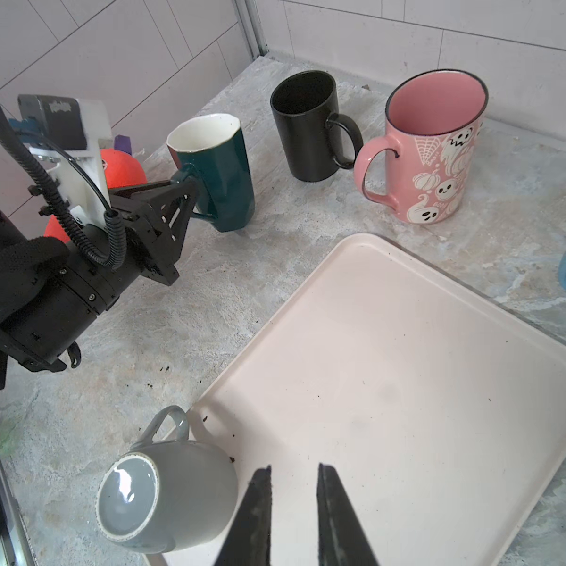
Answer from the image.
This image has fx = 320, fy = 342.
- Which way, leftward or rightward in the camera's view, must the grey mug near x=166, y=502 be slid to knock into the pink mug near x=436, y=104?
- rightward
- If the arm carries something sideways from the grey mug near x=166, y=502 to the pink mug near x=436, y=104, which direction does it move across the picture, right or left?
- right
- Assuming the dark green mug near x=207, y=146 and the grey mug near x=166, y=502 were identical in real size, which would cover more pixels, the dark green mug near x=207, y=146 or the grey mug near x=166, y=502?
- the grey mug
